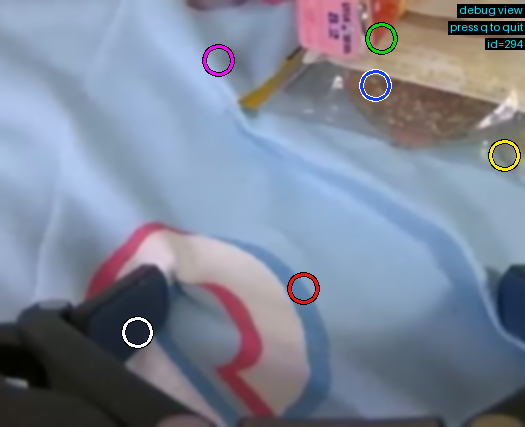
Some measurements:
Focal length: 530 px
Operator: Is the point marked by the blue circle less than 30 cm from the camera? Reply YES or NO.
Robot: YES.
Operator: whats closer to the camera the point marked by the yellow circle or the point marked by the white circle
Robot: The point marked by the white circle.
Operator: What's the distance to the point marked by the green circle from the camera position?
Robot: About 15.4 cm.
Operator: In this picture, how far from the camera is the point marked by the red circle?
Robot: About 14.7 cm.
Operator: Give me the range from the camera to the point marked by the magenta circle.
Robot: About 19.6 cm.
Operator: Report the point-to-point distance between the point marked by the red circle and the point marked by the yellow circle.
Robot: About 7.6 cm.
